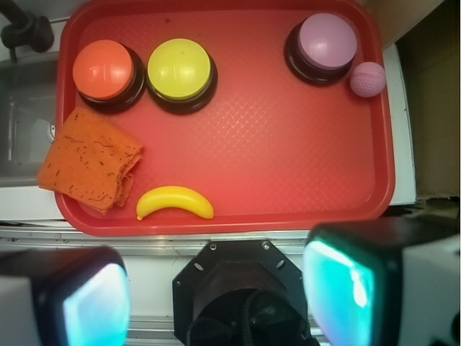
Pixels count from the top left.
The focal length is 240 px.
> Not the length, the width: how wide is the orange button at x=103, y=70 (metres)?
0.067 m
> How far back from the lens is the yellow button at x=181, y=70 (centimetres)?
24.6 cm
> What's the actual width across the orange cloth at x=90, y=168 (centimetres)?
9.3 cm
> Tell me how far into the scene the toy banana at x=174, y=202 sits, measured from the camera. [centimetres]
25.6 cm
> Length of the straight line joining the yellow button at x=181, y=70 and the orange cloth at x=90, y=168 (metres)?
0.141 m
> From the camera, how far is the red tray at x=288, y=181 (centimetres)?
27.9 cm
